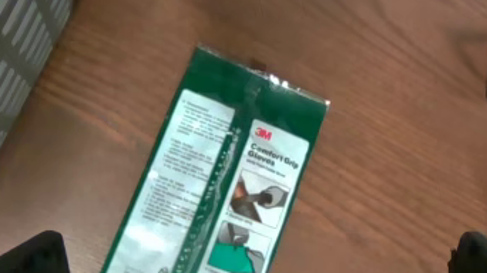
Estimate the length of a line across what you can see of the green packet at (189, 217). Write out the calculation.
True size ≈ 13.6 cm
Edges: (134, 195), (275, 253)
Size in pixels = √((275 − 134)² + (253 − 195)²) = 152 px
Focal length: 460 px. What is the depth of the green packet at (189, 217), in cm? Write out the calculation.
Depth = focal length × true size ÷ size in pixels = 460 × 13.6 ÷ 152 = 41.2 cm
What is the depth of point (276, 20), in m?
0.467
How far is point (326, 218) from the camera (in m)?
0.447
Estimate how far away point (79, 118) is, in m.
0.405
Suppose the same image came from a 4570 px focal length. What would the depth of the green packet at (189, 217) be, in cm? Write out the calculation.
Depth = focal length × true size ÷ size in pixels = 4570 × 13.6 ÷ 152 = 408.9 cm
